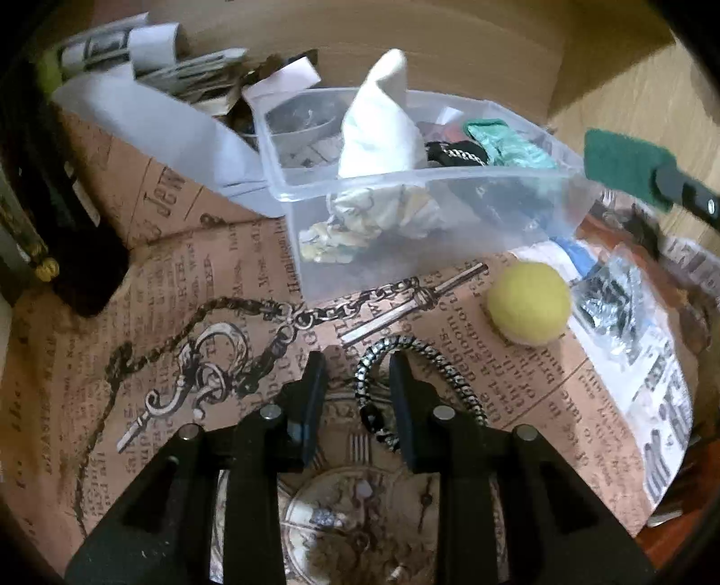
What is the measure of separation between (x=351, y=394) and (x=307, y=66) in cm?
27.3

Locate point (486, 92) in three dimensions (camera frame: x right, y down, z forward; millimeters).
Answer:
(196, -305, 312)

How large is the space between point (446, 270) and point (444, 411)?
10.6 centimetres

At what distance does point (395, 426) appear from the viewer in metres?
0.104

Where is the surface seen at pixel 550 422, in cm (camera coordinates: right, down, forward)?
(9.5, 6.6, 10.2)

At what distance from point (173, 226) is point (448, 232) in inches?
6.83

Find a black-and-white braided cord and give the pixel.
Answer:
[432, 360]

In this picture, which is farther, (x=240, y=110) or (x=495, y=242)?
(x=240, y=110)

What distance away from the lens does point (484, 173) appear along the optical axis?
0.343ft

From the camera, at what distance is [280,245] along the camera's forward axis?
0.559 feet

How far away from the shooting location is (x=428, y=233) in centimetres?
12.9

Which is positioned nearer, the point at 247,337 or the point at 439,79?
the point at 247,337

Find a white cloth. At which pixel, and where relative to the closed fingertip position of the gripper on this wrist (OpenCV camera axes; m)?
(383,126), offset (0.011, -0.111, -0.018)

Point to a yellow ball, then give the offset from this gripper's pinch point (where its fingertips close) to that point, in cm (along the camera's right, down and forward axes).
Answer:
(529, 302), offset (8.2, -2.9, -1.6)

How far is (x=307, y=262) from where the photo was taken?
115 millimetres

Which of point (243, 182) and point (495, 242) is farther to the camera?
point (243, 182)

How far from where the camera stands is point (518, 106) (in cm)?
33.5

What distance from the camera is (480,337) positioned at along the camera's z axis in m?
0.138

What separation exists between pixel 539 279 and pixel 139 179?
0.238 meters

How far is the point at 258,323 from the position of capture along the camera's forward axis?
0.135m

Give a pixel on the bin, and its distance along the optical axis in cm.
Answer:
(360, 189), 9.1 cm
